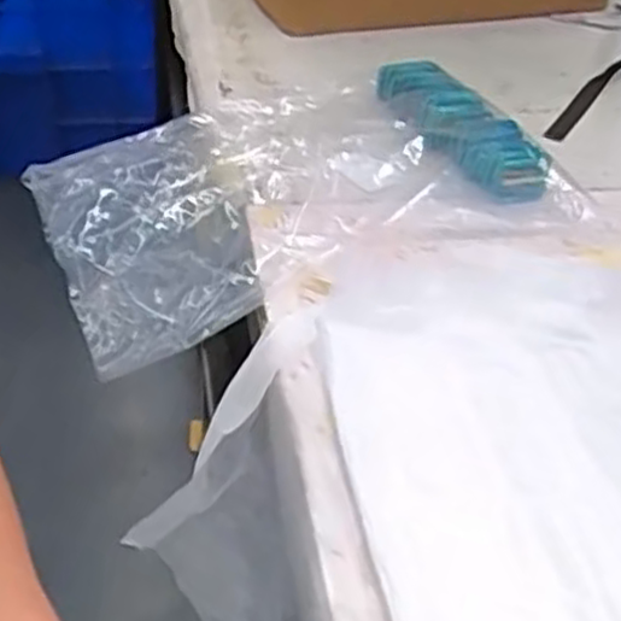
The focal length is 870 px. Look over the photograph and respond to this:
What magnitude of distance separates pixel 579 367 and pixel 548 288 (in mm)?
55

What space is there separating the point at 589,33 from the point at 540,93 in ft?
0.552

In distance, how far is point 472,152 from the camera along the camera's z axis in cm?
63.1

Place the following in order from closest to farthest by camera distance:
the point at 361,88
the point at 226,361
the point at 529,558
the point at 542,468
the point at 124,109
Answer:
the point at 529,558 < the point at 542,468 < the point at 361,88 < the point at 226,361 < the point at 124,109

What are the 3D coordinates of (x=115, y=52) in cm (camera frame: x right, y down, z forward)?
(-41.0, -54.0, 181.1)

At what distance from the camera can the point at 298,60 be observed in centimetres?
78.5

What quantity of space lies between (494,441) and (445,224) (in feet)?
0.582

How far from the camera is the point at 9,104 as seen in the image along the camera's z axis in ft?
6.455

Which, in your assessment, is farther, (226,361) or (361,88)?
(226,361)

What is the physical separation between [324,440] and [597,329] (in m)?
0.182

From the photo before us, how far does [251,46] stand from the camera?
0.811 meters

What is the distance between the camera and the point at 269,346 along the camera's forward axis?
498 millimetres

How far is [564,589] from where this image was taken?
37.8 centimetres

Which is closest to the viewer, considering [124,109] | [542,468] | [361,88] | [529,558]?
[529,558]

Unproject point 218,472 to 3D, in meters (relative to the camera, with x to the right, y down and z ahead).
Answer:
(-0.052, 0.092, 0.495)

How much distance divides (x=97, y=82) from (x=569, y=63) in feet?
4.151

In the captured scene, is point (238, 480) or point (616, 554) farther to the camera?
point (238, 480)

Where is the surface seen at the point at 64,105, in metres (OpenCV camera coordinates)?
(-0.555, -0.462, 1.944)

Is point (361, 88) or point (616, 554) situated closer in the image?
point (616, 554)

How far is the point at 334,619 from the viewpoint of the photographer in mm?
369

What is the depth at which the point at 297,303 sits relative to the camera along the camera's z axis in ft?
1.749

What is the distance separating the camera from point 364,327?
1.559 feet

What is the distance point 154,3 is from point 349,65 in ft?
3.557
